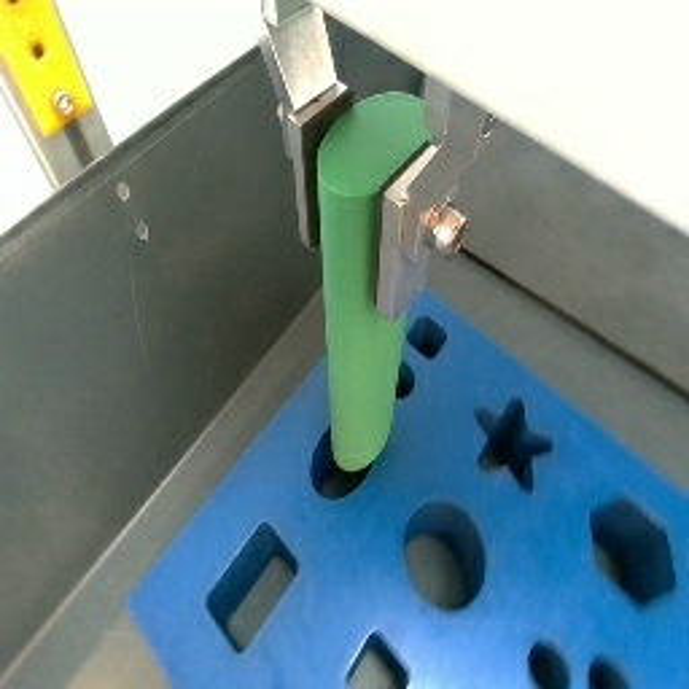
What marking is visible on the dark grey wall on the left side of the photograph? A thin, light scratch
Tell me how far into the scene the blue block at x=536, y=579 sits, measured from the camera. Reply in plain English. Roughly 214 mm from the viewpoint.
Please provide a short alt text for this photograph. A robotic gripper holds a green rod over a blue board with cutouts of various shapes.
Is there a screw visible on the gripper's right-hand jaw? Yes, there is.
